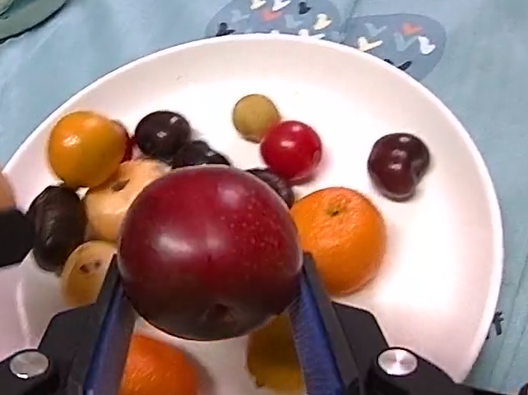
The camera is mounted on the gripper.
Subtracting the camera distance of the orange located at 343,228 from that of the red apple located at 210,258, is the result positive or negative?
negative
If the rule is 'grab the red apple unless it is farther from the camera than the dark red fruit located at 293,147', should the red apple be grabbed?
yes
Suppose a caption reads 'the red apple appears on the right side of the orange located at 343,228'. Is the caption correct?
no
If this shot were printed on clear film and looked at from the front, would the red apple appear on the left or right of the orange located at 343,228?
left
